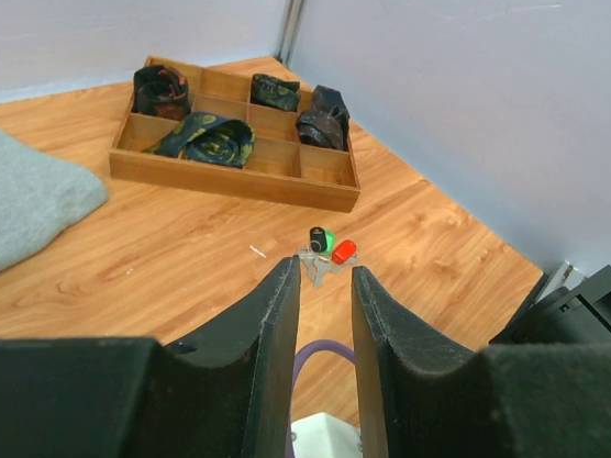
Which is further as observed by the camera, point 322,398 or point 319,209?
point 319,209

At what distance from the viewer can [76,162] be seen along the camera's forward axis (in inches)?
23.17

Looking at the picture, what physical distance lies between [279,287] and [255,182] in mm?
501

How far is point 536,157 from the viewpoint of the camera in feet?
2.272

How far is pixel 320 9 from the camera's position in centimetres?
87.0

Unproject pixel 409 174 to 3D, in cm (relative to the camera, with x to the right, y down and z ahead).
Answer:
(19.1, -10.1, 78.1)

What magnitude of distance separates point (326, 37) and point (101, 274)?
2.159 ft

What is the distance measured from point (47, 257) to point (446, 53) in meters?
0.674

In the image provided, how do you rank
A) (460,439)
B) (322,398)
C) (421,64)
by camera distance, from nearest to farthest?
1. (460,439)
2. (322,398)
3. (421,64)

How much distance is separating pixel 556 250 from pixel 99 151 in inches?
29.82

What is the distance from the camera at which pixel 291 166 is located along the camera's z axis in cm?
68.8

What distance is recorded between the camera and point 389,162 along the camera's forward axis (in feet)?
2.588

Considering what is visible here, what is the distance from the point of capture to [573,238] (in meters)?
0.705

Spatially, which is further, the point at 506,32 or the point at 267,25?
the point at 267,25

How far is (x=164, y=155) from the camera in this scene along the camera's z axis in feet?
1.946

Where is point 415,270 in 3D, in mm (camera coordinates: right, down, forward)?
(162, 61, 622)

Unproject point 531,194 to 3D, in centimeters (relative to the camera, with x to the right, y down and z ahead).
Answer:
(39.3, -5.9, 72.4)

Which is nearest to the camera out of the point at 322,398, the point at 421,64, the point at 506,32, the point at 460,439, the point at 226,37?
the point at 460,439

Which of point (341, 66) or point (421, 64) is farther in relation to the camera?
point (341, 66)

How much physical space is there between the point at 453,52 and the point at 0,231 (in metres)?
0.701

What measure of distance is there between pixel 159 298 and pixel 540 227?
633 mm

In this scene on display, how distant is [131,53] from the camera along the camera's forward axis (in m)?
0.727

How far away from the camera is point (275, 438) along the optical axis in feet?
0.310
